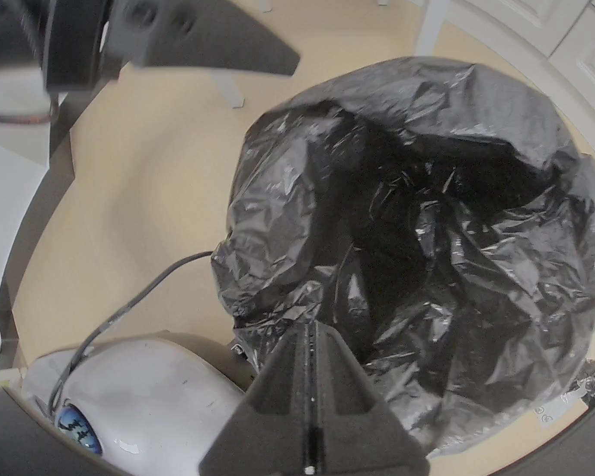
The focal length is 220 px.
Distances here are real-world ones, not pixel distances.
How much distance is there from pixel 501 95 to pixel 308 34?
0.534 m

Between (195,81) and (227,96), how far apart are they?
0.177 metres

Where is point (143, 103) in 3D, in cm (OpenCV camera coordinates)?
(-43.1, -35.4, 47.6)

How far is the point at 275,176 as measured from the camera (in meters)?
0.101

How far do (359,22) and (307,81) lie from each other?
248mm

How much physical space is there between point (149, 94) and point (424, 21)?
0.661m

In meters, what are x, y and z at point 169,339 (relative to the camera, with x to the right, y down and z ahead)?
(-0.100, 0.081, 0.157)

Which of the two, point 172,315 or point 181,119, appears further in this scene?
point 181,119

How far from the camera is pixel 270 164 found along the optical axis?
101 millimetres

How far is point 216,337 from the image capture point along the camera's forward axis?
358mm

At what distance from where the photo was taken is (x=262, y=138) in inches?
4.28

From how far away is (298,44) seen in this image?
1.338 feet

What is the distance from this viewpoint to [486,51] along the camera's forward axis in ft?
1.051

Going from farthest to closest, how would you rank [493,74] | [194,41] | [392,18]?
1. [392,18]
2. [493,74]
3. [194,41]

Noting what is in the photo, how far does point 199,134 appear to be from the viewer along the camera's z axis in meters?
0.417

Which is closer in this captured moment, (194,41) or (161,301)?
(194,41)

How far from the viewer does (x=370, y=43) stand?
37.4cm

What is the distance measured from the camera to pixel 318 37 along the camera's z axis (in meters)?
0.399

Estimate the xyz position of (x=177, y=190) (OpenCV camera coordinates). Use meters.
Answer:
(-0.239, -0.089, 0.408)

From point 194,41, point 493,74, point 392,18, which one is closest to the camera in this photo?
point 194,41

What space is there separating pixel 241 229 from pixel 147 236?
41.6 centimetres

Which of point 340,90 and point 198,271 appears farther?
point 198,271

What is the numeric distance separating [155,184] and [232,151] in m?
0.190
